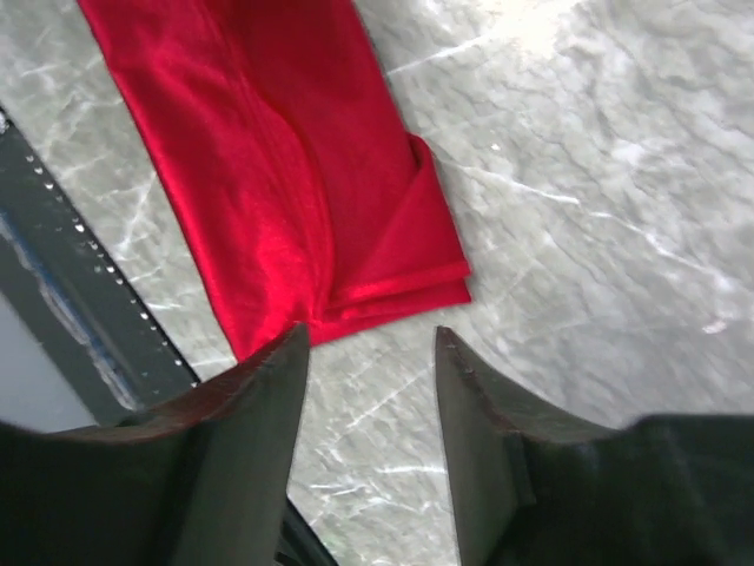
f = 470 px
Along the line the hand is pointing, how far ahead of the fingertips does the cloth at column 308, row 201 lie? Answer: 0.118 m
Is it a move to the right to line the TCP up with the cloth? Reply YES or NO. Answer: NO
